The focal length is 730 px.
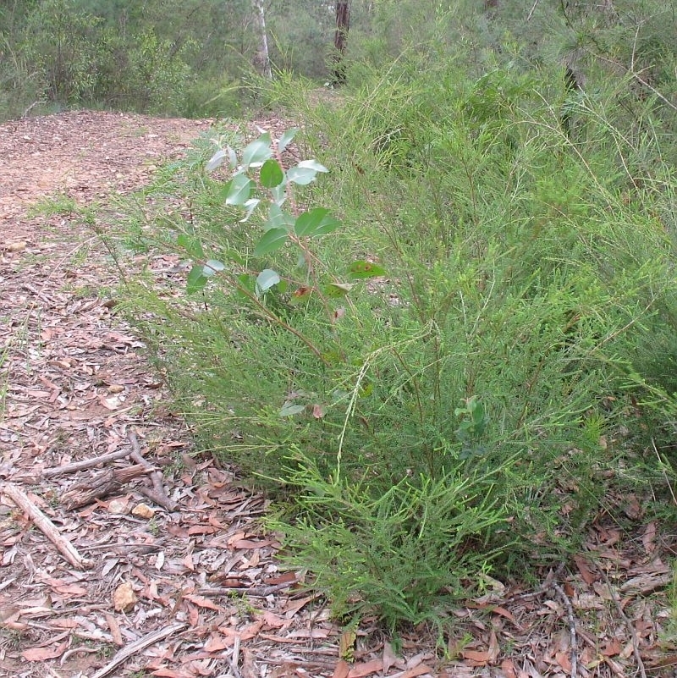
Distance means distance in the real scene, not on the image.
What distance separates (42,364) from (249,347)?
5.76 feet

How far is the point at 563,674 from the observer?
2012 mm

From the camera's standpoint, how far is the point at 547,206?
7.68 feet

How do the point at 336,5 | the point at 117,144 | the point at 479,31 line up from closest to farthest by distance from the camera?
the point at 479,31 → the point at 117,144 → the point at 336,5

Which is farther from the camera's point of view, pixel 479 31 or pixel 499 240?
pixel 479 31

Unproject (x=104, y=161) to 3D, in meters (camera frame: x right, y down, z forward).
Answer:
(-2.37, -1.80, 7.45)

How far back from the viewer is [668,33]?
4.36 metres

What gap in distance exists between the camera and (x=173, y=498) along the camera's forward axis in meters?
2.85

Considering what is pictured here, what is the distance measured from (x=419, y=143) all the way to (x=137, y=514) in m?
2.12

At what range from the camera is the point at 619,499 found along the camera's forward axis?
2.50 meters

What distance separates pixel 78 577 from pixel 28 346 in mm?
1753

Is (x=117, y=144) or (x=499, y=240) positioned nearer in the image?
(x=499, y=240)

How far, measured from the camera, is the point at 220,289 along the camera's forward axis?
2898 millimetres

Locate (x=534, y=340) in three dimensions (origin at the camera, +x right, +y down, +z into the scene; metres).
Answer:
(0.52, 0.00, 1.95)

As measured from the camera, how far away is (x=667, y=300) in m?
2.23

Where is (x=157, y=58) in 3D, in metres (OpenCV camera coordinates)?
(-3.52, -5.45, 14.29)

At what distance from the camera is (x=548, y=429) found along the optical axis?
203 centimetres

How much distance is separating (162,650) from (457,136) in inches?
76.5

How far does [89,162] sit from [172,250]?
547cm

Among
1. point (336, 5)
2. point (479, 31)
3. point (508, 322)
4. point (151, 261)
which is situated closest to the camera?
point (508, 322)

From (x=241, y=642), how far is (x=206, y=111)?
13.6 meters

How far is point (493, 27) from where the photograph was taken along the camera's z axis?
648 cm

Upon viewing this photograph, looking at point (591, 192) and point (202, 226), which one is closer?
point (591, 192)
